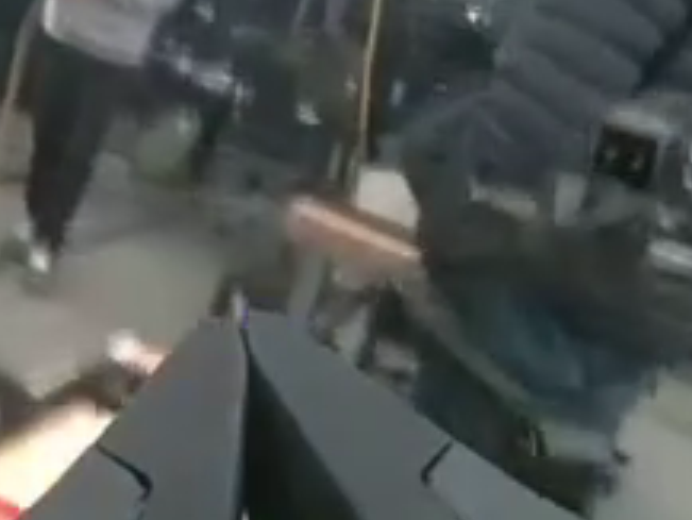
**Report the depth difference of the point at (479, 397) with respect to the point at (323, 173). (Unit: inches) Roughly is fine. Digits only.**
-166

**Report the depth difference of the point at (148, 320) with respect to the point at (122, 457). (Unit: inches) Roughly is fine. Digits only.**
148

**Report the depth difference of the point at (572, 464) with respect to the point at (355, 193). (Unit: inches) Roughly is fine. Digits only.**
-62

